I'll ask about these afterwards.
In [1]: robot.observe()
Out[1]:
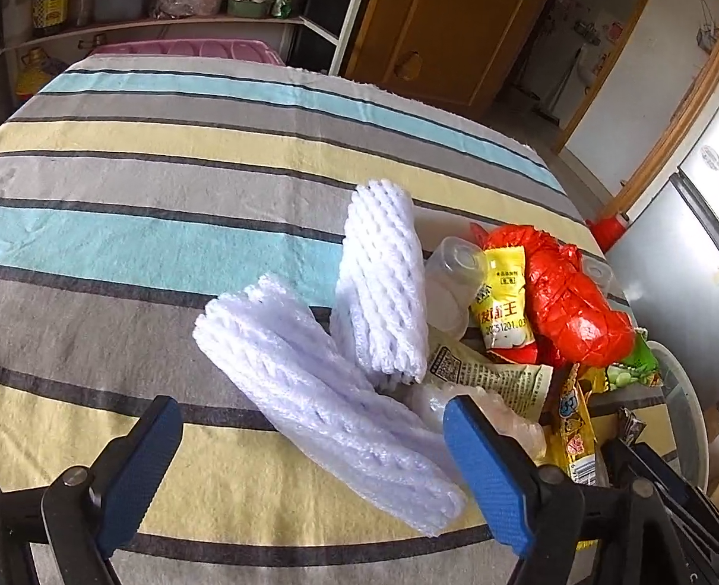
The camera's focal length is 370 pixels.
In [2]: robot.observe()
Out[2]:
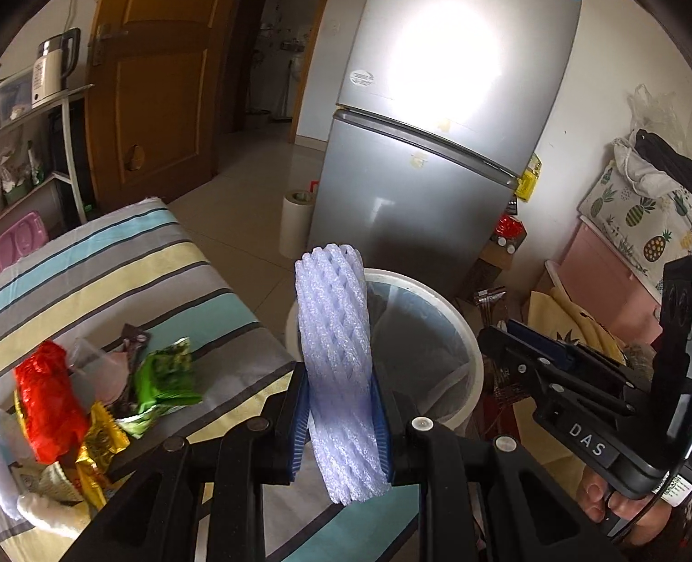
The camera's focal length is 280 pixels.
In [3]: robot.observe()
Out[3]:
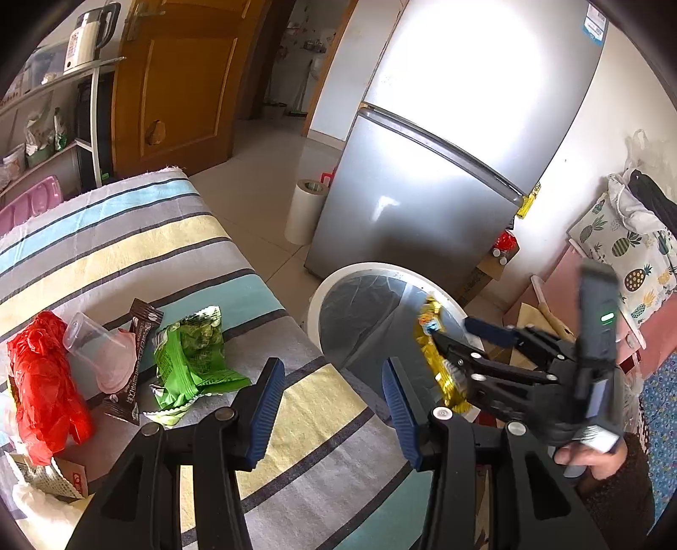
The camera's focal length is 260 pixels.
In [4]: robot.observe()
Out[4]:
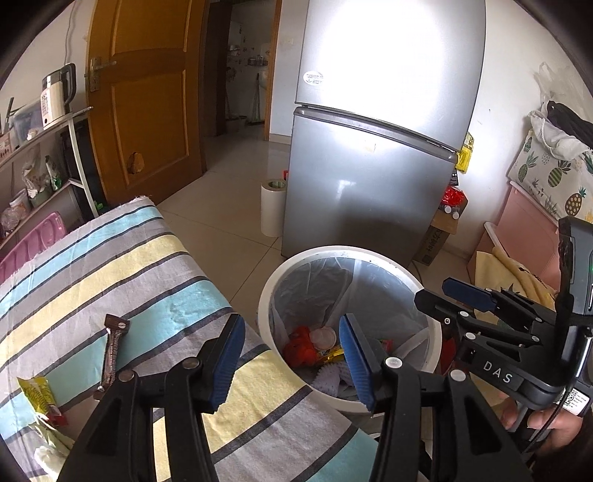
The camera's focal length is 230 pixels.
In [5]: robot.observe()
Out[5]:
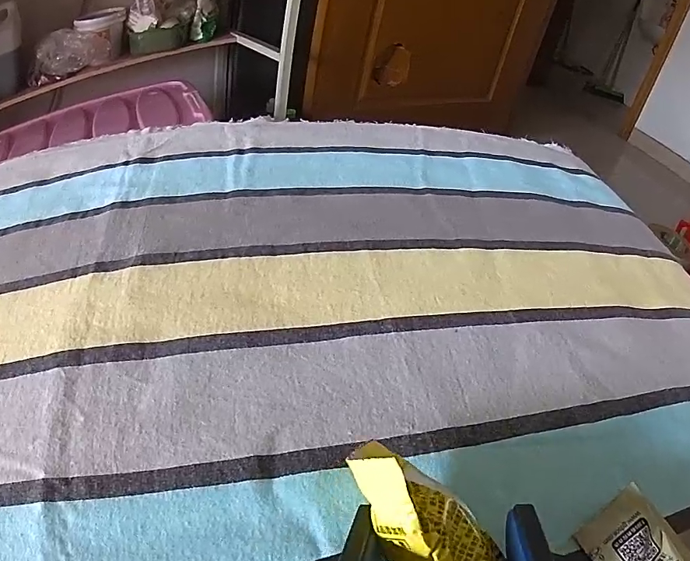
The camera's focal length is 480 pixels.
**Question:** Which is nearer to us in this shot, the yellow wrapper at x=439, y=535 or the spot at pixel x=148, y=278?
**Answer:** the yellow wrapper at x=439, y=535

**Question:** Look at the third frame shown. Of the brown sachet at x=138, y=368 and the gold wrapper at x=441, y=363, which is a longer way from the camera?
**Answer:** the gold wrapper

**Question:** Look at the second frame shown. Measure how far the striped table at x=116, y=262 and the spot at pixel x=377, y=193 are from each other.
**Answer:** 599 mm

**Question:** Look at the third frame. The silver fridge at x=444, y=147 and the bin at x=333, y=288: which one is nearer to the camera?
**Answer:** the bin

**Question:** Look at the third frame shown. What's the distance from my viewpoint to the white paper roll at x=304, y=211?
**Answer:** 945 mm

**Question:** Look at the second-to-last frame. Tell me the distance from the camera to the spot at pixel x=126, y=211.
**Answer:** 305 mm

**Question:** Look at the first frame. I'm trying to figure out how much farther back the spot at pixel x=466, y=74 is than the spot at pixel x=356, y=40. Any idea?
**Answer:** 287 mm

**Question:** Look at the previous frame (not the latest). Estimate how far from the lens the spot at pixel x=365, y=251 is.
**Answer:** 346 mm

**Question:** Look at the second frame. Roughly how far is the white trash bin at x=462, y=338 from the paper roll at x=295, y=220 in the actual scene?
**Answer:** 787 mm

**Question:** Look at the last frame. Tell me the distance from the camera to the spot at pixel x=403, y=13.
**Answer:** 1083 mm

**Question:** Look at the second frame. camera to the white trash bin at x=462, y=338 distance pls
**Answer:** 349 mm

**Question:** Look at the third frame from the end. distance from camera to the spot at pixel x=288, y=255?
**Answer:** 1012 mm

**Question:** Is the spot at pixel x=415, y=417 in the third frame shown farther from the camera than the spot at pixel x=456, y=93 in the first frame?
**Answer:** no

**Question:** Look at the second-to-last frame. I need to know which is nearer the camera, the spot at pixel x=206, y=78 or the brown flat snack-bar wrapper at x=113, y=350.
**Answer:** the brown flat snack-bar wrapper at x=113, y=350

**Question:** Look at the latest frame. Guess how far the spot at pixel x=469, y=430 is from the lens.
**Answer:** 148 mm

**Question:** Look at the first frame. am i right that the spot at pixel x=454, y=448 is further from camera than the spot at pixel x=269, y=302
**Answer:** no

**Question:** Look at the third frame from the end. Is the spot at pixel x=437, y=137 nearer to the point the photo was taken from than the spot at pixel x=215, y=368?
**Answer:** no

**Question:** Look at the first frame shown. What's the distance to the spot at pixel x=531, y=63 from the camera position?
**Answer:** 2497 mm

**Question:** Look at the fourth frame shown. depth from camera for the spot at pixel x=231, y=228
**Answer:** 1113 mm

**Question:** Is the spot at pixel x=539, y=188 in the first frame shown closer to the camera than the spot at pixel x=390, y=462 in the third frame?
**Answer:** no

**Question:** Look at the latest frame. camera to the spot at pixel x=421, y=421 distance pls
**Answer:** 149 mm

